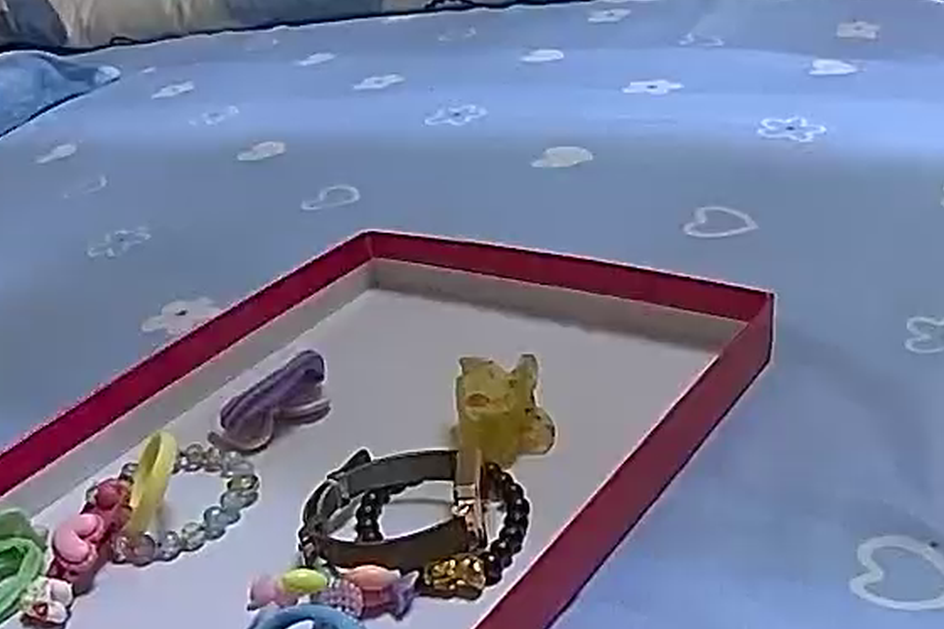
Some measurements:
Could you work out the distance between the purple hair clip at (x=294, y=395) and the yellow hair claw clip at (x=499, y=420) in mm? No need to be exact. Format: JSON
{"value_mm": 91}
